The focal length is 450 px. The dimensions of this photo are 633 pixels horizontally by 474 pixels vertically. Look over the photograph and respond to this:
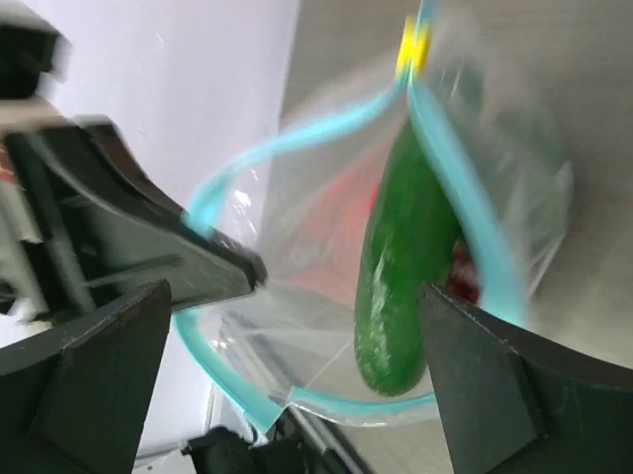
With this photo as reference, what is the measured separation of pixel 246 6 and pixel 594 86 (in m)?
0.490

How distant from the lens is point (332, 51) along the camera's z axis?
51.1cm

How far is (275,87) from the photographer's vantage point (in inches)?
24.99

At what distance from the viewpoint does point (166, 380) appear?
2.564 ft

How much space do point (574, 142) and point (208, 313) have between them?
0.251 m

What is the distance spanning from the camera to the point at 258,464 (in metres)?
0.493

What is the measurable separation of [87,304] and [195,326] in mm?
50

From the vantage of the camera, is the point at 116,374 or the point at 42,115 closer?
the point at 116,374

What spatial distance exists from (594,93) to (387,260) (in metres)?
0.198

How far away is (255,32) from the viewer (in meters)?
0.636

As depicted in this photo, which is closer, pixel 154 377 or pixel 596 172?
pixel 154 377

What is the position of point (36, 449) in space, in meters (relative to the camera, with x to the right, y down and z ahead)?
(-0.047, 0.036, 0.072)

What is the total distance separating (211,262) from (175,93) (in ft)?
1.616

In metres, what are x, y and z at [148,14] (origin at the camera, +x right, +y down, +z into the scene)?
(-0.216, -0.286, 0.558)

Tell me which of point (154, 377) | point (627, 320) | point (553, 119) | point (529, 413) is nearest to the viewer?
point (529, 413)

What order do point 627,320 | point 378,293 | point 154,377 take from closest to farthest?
point 154,377 → point 378,293 → point 627,320

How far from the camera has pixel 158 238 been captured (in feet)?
0.632

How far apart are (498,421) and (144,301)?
0.304ft

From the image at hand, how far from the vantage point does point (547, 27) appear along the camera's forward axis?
0.996 feet

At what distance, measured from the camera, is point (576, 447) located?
2.58 inches

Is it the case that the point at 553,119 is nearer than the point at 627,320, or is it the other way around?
the point at 627,320

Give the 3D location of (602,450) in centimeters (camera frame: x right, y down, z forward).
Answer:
(3.9, 2.9, 6.1)

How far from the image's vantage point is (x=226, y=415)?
0.765m
